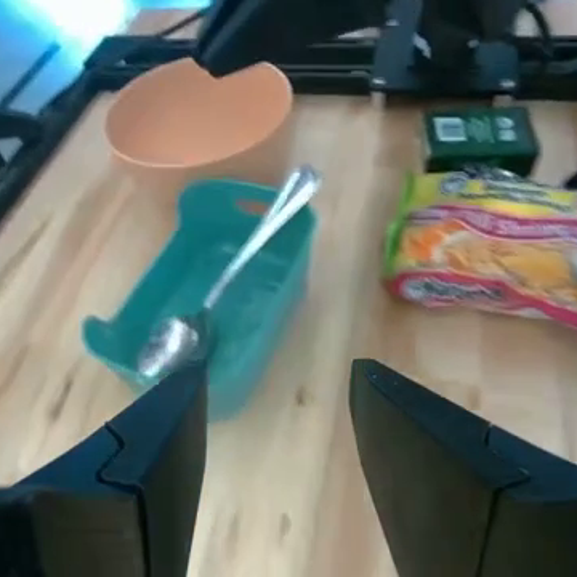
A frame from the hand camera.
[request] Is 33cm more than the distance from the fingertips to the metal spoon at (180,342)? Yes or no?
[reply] yes
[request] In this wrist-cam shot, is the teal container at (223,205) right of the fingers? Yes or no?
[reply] no
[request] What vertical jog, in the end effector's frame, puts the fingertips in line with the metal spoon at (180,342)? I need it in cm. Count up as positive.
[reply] -9.1
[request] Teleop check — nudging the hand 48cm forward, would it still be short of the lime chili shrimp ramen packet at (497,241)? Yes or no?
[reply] no
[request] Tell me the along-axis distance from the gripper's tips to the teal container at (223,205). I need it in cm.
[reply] 28.2
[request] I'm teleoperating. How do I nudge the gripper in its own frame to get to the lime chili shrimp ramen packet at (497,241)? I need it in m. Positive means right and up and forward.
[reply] 0.150, -0.024, 0.217
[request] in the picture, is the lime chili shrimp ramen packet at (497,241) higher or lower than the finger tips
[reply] higher
